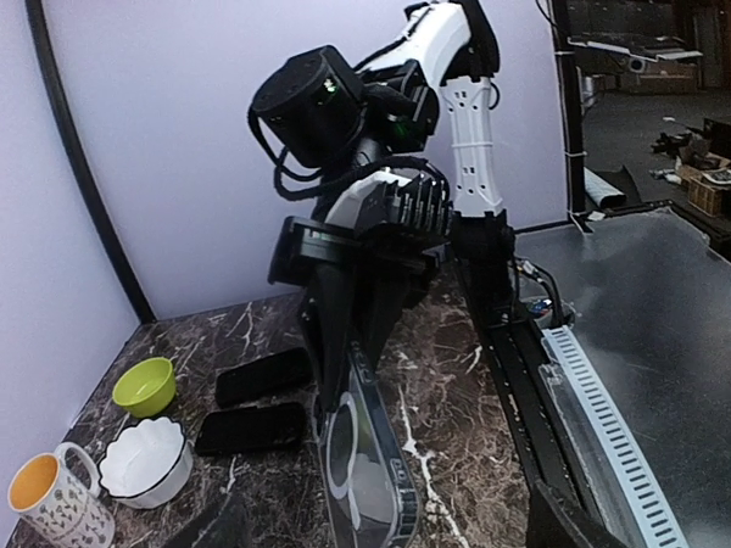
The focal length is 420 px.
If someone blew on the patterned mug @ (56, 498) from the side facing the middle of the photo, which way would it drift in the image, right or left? Left.
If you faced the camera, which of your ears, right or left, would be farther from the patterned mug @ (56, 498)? Left.
